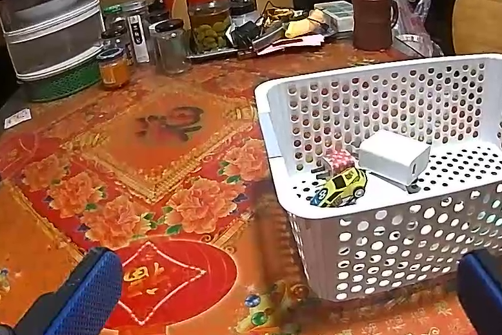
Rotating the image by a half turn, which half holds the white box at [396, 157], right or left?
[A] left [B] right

A

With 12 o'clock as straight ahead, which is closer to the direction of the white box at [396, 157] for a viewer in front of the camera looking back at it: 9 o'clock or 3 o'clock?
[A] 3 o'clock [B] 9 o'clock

B

